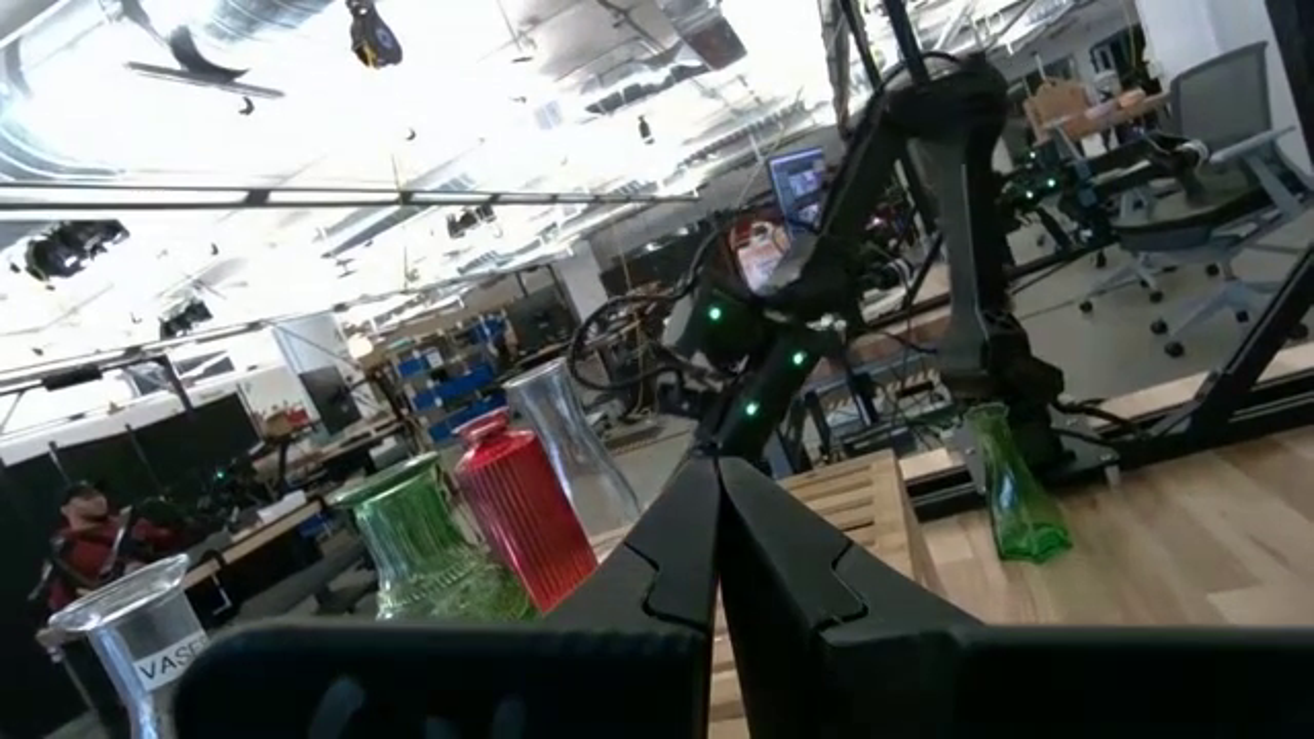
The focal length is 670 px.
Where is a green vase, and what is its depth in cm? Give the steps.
Location: (1033, 536)
Edge pixels: (1000, 405), (1037, 560)
Span in pixels = √((1037 - 1000)² + (560 - 405)²) = 159 px
True span ≈ 13.3 cm
Depth = focal length · true span / span in pixels = 670 · 13.3 / 159 = 56.0 cm
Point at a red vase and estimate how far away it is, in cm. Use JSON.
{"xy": [514, 493], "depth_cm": 36.5}
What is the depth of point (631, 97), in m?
5.573
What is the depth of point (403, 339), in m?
5.354
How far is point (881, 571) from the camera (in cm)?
6.8
